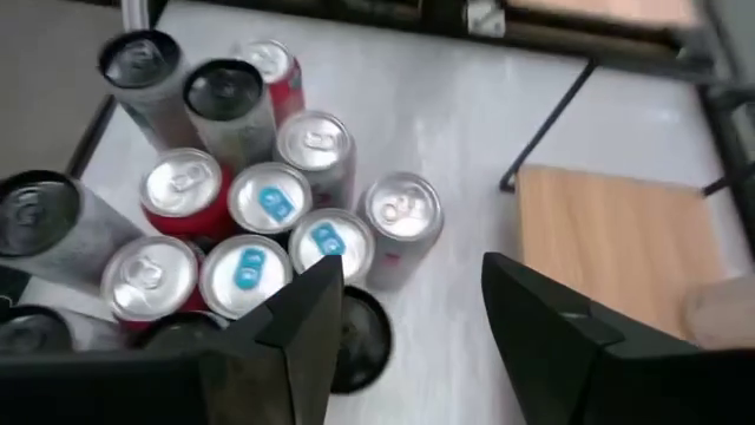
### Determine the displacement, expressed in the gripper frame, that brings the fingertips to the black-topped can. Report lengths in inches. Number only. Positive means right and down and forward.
-0.9, 3.2, 3.0

